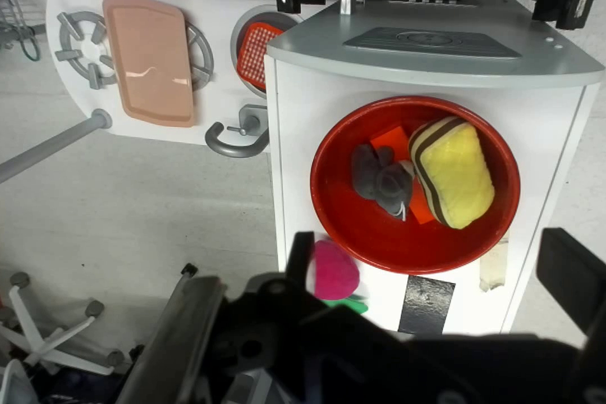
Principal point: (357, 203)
Operator: The camera defines the axes x right, y forward, z up. What's the position of the striped yellow plush toy relative to it in millimetres?
Robot: (64, 286, 35)
